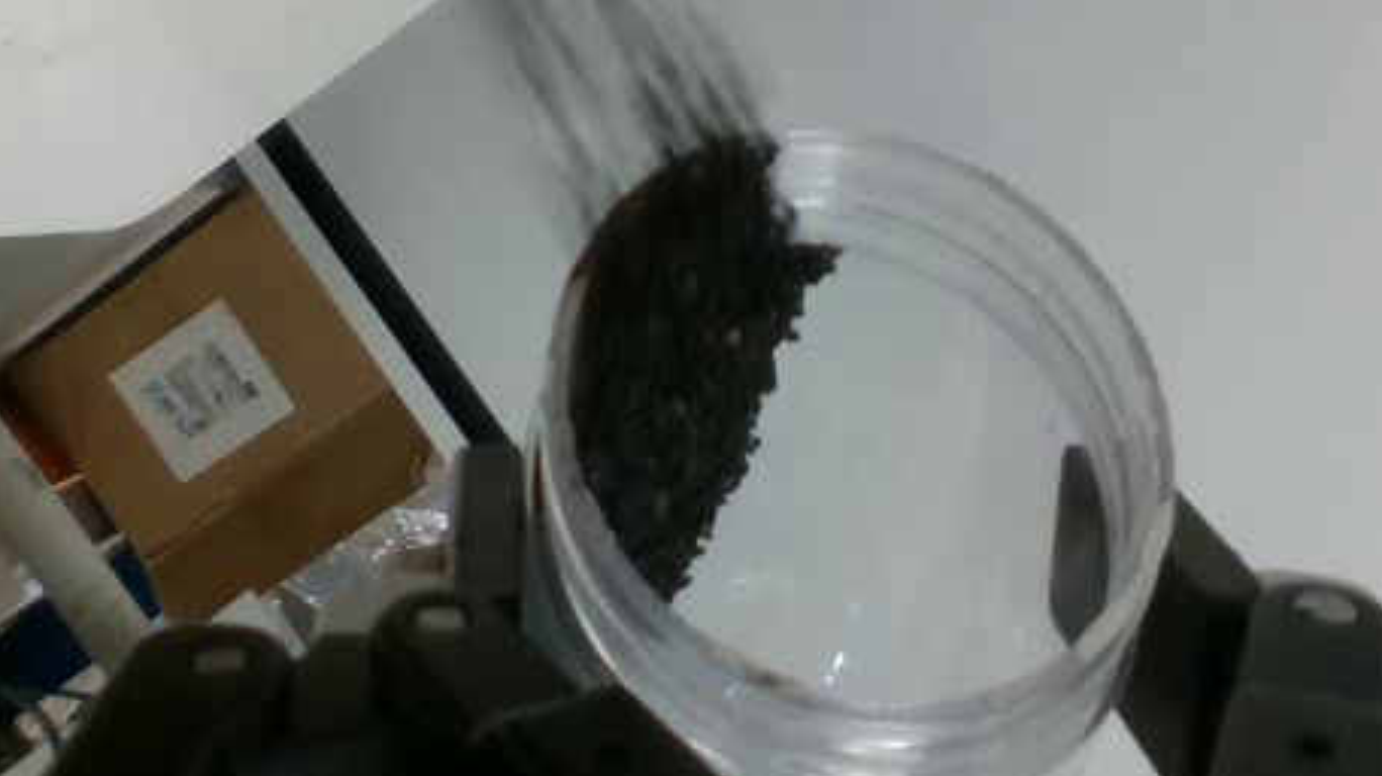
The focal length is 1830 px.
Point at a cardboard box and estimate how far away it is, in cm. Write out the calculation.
Location: (222, 410)
Endpoints: (130, 284), (317, 552)
Span in pixels = √((317 - 130)² + (552 - 284)²) = 327 px
Physical span ≈ 23.4 cm
Depth = focal length × physical span / span in pixels = 1830 × 23.4 / 327 = 131.0 cm
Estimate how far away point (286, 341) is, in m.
1.281
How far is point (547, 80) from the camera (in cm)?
107.6
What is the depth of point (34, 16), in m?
0.464
